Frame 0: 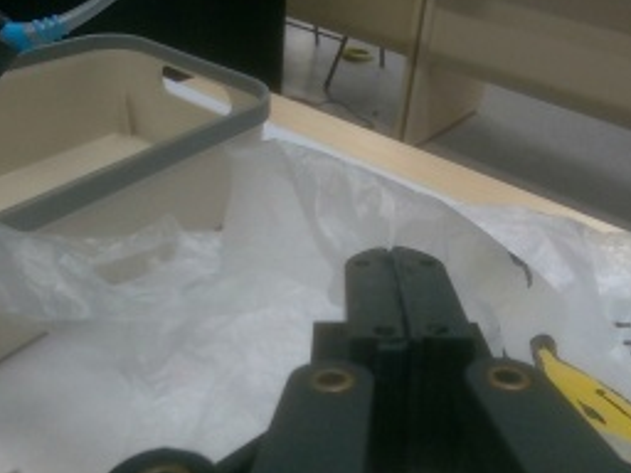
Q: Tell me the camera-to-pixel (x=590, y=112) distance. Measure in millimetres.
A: 1506 mm
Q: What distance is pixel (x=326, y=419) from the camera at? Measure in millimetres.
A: 62 mm
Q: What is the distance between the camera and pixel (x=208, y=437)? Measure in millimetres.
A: 263 mm
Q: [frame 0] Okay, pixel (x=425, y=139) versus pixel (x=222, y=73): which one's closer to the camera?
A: pixel (x=222, y=73)
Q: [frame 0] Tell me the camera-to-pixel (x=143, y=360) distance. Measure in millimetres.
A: 299 mm
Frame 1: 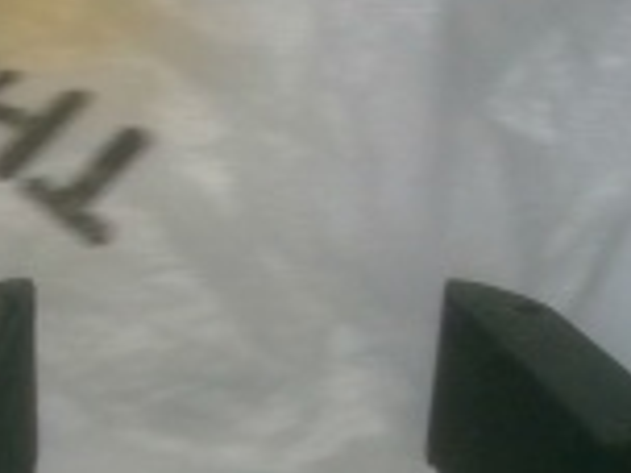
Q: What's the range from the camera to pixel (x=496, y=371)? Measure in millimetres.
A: 91 mm
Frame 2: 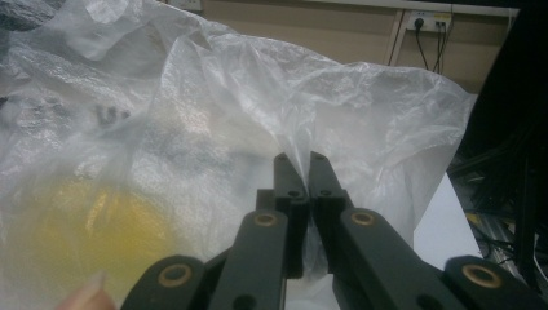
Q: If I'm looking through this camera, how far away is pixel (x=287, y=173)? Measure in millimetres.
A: 97 mm
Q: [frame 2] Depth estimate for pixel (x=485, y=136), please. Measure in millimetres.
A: 1115 mm
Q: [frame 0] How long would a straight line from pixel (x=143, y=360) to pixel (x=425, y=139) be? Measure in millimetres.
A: 1869 mm
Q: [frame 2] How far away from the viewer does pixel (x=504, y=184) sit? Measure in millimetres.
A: 1078 mm
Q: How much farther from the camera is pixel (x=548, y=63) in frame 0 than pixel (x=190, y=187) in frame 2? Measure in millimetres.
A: 1350 mm
